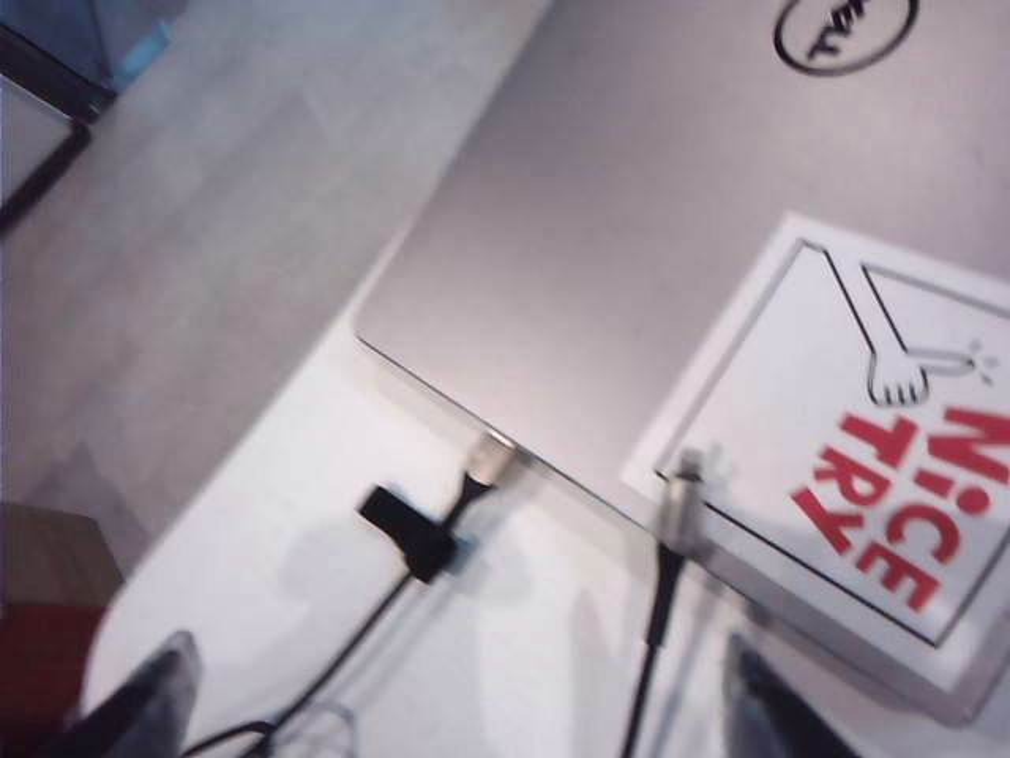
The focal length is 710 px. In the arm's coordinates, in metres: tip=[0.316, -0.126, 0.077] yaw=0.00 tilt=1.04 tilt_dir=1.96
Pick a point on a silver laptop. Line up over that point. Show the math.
Silver laptop: at (714, 232)
Where the gripper would land: (711, 689)
Gap right in the picture ≈ 0.015 m
Gap up in the picture ≈ 0.127 m
Picture right, in the arm's axes = (cos(yaw), sin(yaw)) = (cos(0.00), sin(0.00)) = (1.000, 0.000)
Picture up, in the arm's axes = (-sin(yaw), cos(yaw)) = (0.000, 1.000)
Move = gap right × picture right + gap up × picture up = 0.015 × (1.000, 0.000) + 0.127 × (0.000, 1.000) = (0.015, 0.127) m
Target = tip + move = (0.316, -0.126) + (0.015, 0.127) = (0.331, 0.001) m
Length of the move = √(0.015² + 0.127²) = 0.128 m
Lined up before moving (within 0.02 m)? 0.128 ≥ 0.02, so no
